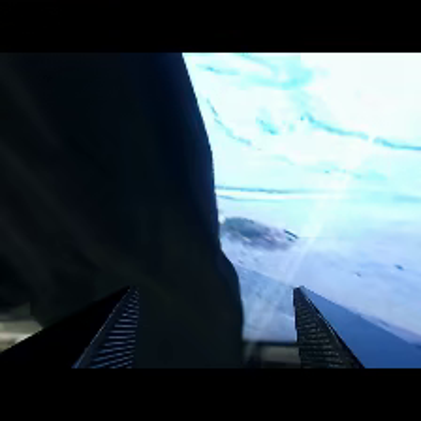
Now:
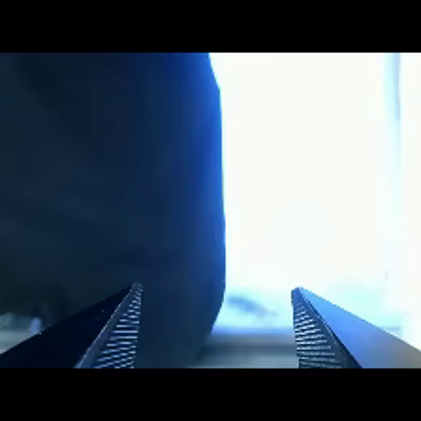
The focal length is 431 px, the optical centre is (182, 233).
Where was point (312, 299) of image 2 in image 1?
on the gripper
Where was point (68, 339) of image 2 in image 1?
on the gripper
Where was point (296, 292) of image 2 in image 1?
on the gripper
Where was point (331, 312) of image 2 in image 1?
on the gripper
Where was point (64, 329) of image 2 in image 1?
on the gripper
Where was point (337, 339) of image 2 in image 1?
on the gripper
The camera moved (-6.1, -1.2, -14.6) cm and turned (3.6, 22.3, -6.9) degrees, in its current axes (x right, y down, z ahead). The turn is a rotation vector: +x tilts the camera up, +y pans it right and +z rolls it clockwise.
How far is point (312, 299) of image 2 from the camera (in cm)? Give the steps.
In image 1: it moves with the camera, so can't triangulate
Estimated depth: about 14.7 cm
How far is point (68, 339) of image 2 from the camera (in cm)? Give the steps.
In image 1: it moves with the camera, so can't triangulate
Estimated depth: about 11.3 cm
